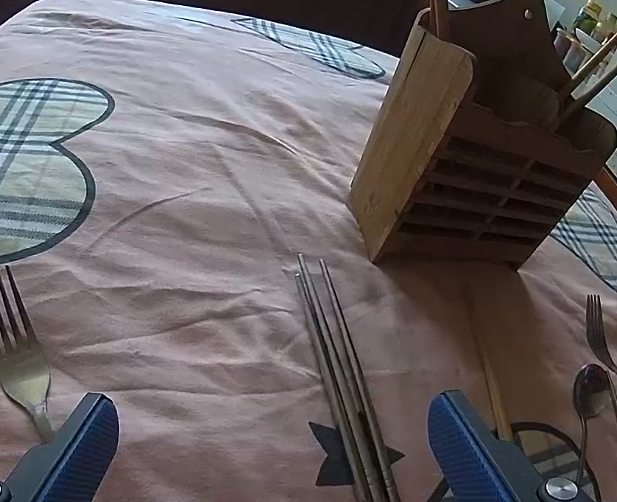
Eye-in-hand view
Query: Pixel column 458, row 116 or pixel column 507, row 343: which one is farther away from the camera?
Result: Pixel column 507, row 343.
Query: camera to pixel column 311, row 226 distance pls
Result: 31.2 centimeters.
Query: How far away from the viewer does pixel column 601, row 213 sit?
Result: 52.9 centimeters.
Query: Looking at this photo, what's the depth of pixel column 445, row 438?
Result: 10.9 centimeters.
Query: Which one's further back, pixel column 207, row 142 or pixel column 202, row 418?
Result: Pixel column 207, row 142.
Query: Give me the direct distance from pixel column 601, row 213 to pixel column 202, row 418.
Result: 56.7 centimeters.
